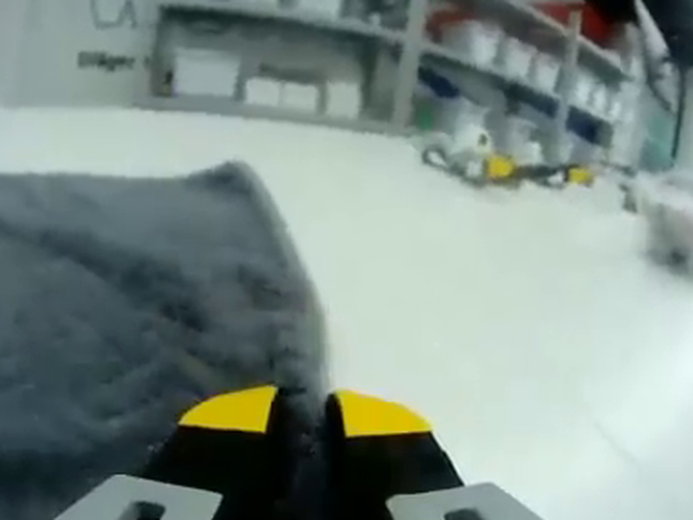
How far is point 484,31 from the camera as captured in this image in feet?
7.247

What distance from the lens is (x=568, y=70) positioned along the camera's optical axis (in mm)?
2519

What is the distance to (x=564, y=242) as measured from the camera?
419 millimetres

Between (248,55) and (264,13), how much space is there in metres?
0.711

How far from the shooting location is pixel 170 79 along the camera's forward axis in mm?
2030

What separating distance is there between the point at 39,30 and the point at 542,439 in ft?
9.904

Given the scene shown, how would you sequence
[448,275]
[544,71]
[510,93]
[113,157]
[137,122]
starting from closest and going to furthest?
[448,275] → [113,157] → [137,122] → [544,71] → [510,93]

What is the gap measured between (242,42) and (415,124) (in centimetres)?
138.6

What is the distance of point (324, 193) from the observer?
1.342ft

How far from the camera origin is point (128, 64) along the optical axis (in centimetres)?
203.7

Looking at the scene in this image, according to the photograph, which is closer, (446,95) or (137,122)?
(137,122)

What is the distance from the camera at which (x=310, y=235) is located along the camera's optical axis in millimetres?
300

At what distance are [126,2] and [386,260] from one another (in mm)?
2709

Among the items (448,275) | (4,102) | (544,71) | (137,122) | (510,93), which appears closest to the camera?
(448,275)

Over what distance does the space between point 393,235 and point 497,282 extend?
10.0 centimetres

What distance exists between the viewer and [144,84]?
167.3 centimetres

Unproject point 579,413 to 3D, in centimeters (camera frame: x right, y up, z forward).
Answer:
(12.2, -8.2, 16.3)

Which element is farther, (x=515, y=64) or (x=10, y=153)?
(x=515, y=64)

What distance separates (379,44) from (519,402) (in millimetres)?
2895

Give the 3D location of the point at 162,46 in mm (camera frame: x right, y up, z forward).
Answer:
(-1186, 1396, 2054)

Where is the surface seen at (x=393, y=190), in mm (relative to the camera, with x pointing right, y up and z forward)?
(61, 87, 484)

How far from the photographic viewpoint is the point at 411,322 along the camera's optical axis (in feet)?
0.717

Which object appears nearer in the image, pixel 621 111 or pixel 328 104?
pixel 328 104
